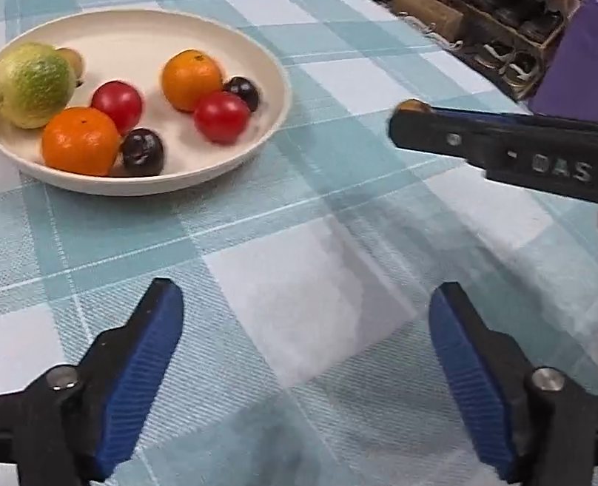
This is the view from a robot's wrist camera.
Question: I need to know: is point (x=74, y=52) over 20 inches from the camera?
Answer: No.

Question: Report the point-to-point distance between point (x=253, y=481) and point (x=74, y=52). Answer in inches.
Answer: Just about 12.1 inches.

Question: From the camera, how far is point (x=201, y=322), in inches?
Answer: Around 8.6 inches.

